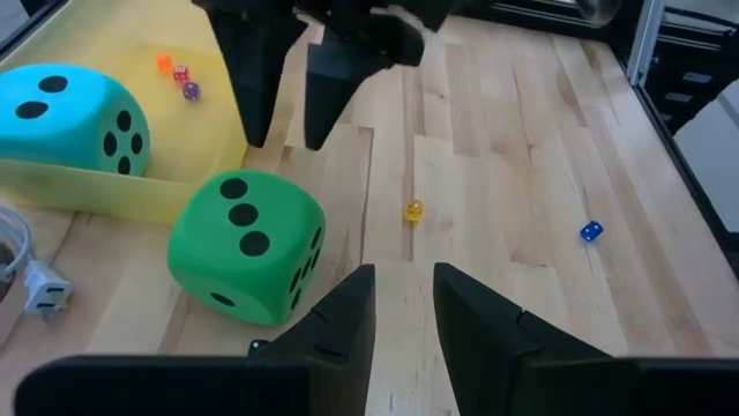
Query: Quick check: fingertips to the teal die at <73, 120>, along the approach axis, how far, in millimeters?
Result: around 151 millimeters
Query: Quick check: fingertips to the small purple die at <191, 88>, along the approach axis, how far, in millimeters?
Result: around 297 millimeters
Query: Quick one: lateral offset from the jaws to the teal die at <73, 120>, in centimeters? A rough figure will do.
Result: left 21 centimeters
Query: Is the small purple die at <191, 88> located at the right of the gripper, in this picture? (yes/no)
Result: no
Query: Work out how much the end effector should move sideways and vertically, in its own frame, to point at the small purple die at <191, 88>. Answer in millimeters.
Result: left 194 millimeters and up 44 millimeters
